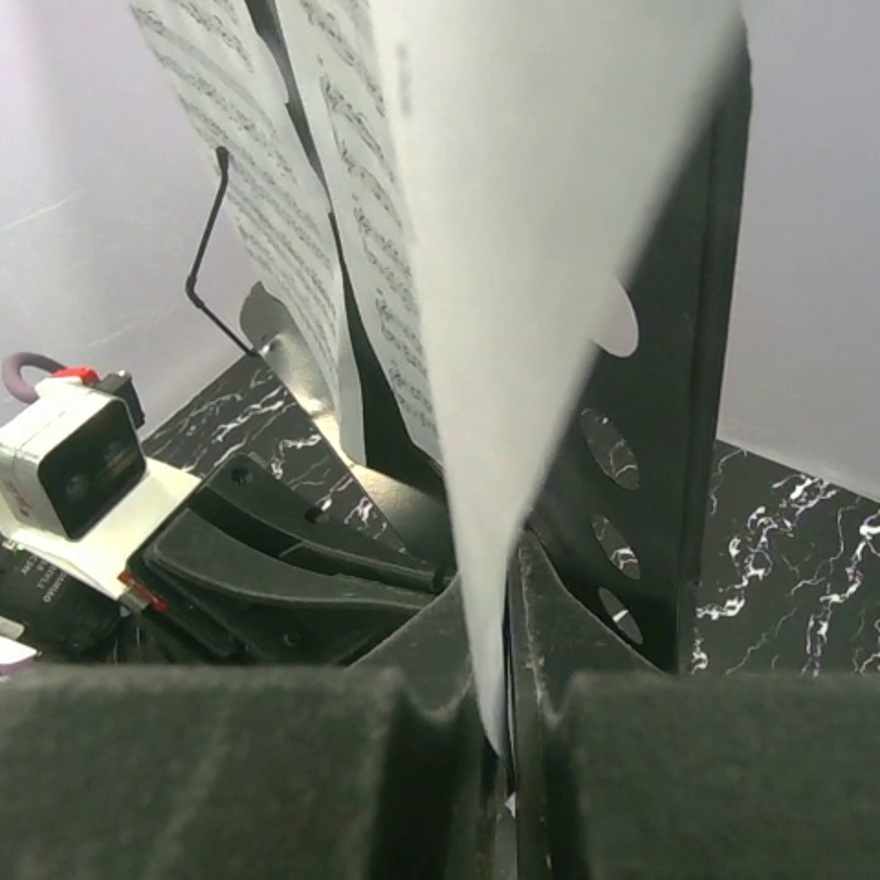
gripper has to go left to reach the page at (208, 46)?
Yes
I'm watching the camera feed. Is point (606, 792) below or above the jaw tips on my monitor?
Below
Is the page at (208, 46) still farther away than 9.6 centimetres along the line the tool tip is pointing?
Yes
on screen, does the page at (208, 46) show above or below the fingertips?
Above
